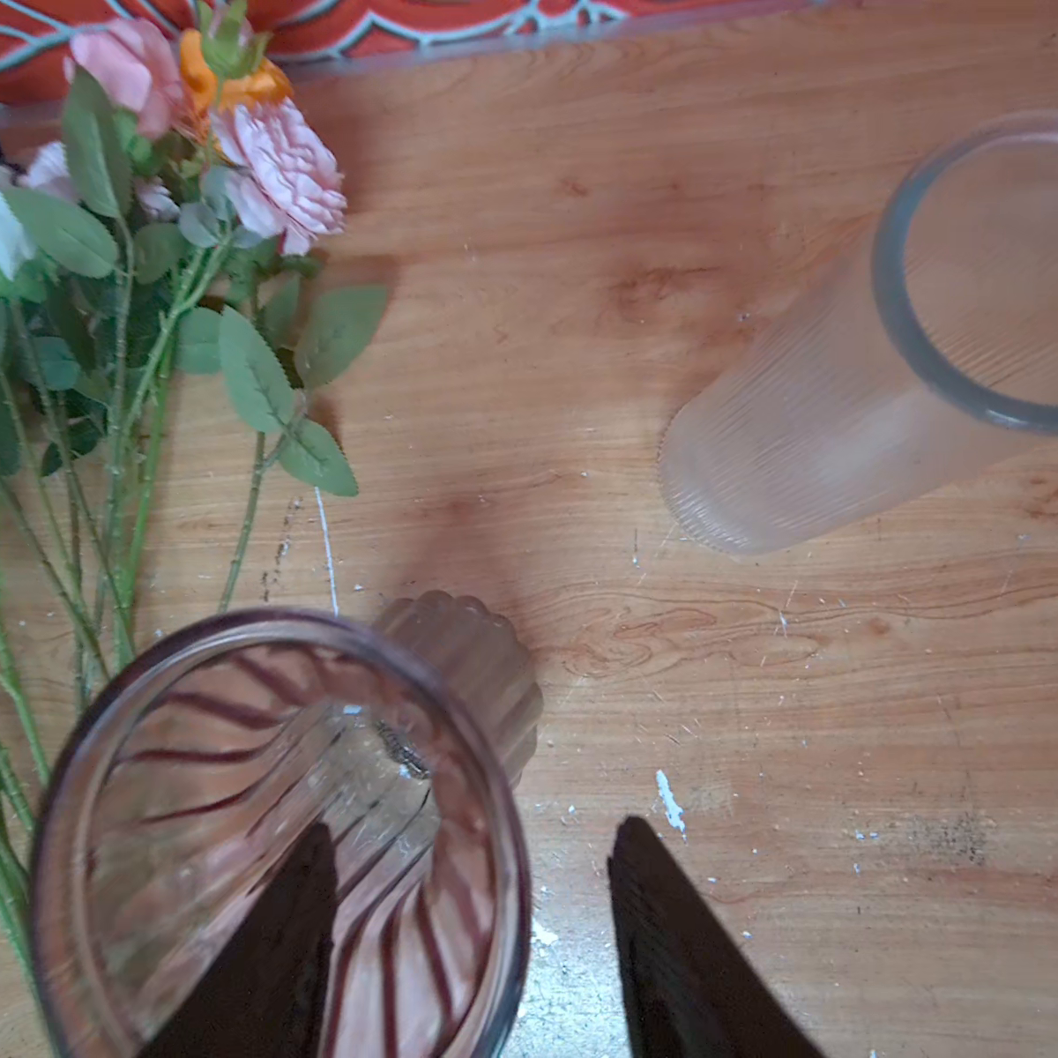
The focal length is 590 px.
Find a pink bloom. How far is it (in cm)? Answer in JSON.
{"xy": [283, 189], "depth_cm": 28.4}
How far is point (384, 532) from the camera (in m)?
0.337
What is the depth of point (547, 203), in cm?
35.1
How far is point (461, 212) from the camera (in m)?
0.356
